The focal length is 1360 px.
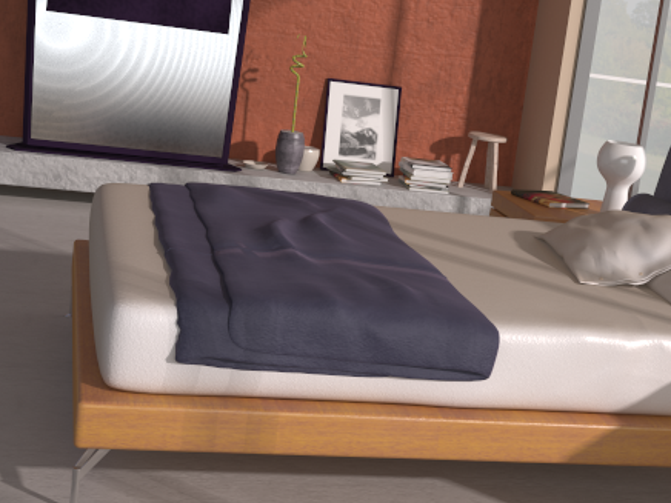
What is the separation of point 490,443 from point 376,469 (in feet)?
1.63

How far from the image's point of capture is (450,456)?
12.6ft

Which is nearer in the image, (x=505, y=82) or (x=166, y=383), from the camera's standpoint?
(x=166, y=383)

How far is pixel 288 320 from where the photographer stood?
370 centimetres

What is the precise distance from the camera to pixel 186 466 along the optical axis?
4081 mm

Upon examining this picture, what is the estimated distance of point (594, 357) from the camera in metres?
3.92

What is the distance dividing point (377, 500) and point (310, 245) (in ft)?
2.99

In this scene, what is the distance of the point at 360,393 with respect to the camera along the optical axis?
3.82 m

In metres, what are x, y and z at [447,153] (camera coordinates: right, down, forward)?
(0.70, -0.62, 8.57)

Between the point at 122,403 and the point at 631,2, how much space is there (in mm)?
22487

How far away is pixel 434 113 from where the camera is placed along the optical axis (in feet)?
27.9

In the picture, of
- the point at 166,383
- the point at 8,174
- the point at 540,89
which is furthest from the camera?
the point at 540,89

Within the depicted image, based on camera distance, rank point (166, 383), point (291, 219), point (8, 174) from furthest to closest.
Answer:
point (8, 174)
point (291, 219)
point (166, 383)

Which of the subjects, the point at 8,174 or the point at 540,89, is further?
the point at 540,89

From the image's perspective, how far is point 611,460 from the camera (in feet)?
12.9

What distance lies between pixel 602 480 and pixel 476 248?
1018 mm

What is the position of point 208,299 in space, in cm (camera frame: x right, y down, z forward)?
(-33, 13, 372)

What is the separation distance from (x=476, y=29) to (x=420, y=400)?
4946 millimetres

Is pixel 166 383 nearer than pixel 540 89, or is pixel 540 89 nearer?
pixel 166 383

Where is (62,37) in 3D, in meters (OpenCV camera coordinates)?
(-1.45, -1.15, 7.57)

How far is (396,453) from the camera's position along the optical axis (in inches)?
150

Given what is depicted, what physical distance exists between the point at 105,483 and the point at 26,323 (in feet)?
5.26

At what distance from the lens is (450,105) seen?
850 centimetres
